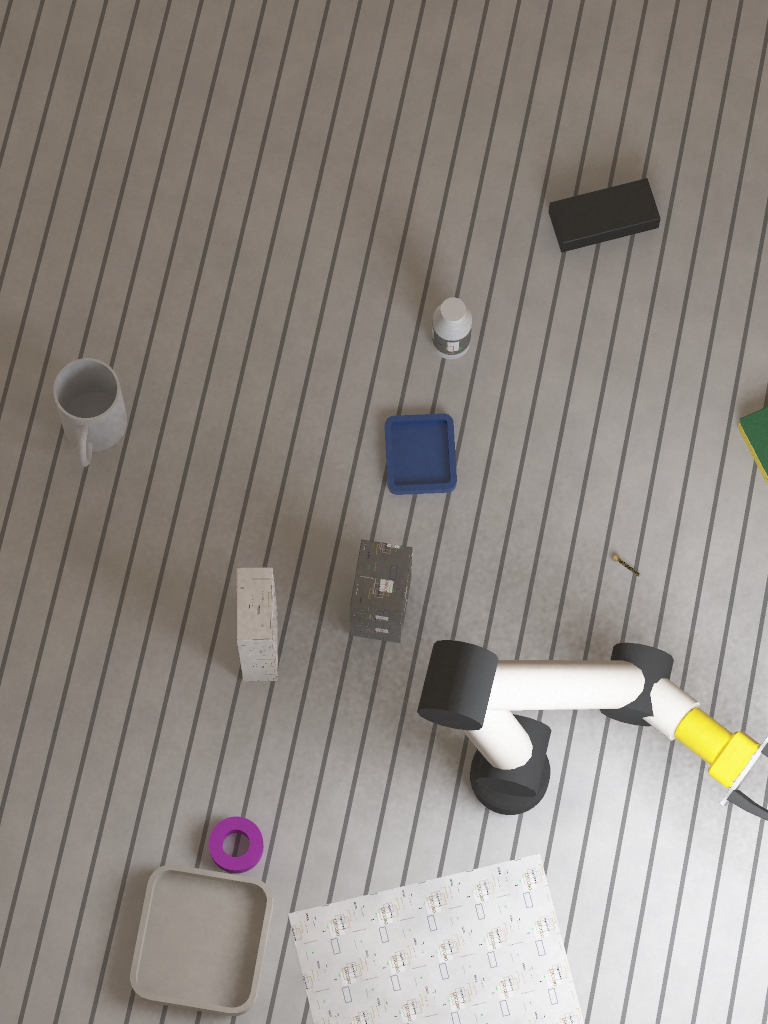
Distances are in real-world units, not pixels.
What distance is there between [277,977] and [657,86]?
1.206 metres

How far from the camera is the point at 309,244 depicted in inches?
144.55

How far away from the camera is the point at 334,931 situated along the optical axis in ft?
11.197

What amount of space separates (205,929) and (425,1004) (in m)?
0.264

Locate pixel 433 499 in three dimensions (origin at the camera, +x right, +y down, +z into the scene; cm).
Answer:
(5.9, -1.5, 357.2)

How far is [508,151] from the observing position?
3711mm

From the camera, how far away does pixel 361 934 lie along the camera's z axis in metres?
3.412

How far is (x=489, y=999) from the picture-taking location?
3.390 m

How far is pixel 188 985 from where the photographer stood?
339.1cm

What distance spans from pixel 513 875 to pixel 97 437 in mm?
711

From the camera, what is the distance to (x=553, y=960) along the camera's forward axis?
3404 mm

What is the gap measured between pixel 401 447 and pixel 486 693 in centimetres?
55.2

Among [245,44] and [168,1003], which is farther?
[245,44]

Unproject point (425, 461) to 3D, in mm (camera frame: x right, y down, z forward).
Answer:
(50, -60, 3583)

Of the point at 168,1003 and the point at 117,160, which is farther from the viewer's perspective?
the point at 117,160

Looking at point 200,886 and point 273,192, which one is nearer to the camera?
point 200,886

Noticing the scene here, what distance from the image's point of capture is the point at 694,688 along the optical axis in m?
3.502

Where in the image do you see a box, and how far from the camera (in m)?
(380, 591), 3.408 m
